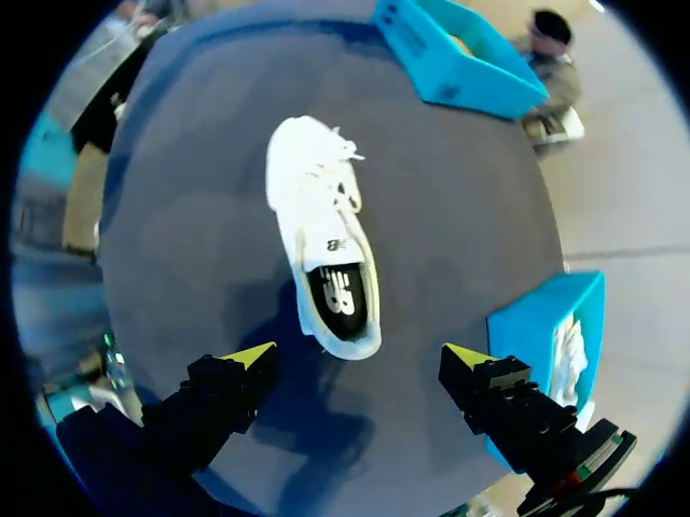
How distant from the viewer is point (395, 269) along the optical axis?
1.010 ft

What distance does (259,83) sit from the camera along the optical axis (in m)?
0.270

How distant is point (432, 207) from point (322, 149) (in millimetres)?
186

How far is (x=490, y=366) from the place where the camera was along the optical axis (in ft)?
0.235

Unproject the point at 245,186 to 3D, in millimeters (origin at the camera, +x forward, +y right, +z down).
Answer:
(266, -155, -106)

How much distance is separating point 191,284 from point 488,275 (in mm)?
460

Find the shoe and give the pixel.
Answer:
[321,231]

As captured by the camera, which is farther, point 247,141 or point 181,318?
point 247,141

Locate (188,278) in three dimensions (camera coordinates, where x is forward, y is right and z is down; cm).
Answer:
(24.3, -23.3, 1.8)

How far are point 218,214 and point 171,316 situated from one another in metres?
0.160

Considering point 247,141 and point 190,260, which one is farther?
point 247,141

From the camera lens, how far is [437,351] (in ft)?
1.047

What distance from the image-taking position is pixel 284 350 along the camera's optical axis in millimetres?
270

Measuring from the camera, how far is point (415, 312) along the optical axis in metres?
0.313

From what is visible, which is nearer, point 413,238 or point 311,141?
point 311,141

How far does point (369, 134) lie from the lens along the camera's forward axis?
30.8cm

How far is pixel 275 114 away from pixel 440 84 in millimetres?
281

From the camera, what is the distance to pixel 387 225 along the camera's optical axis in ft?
1.010
